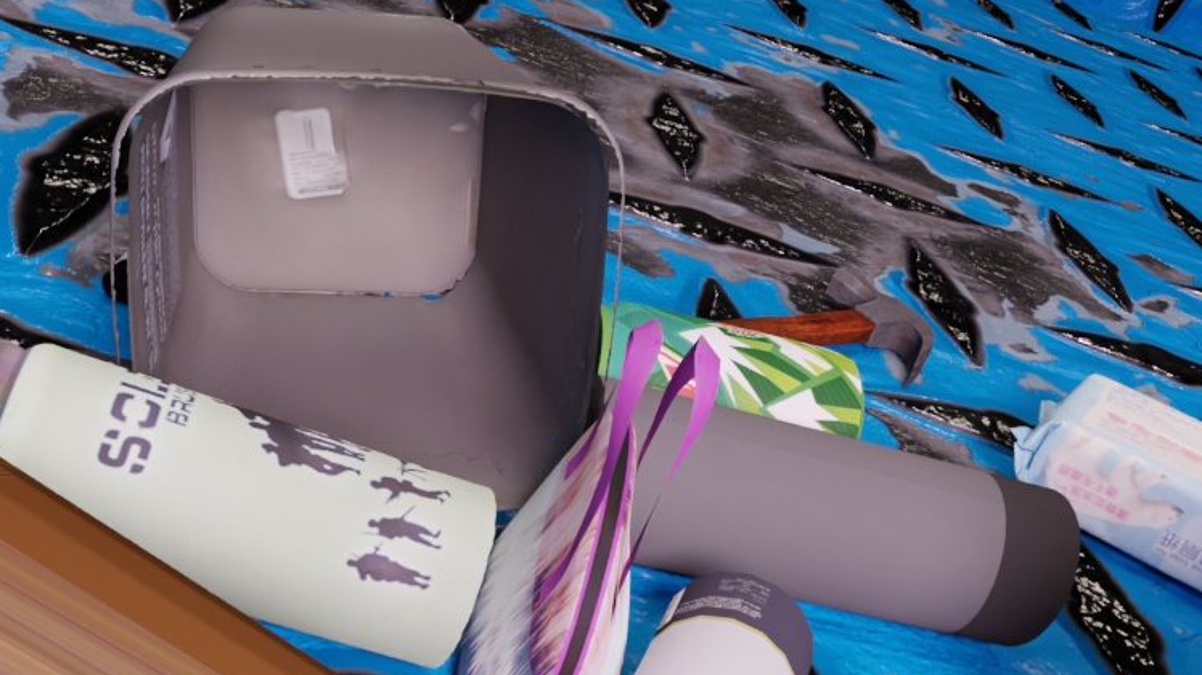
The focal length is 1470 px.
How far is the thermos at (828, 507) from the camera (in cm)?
70.8
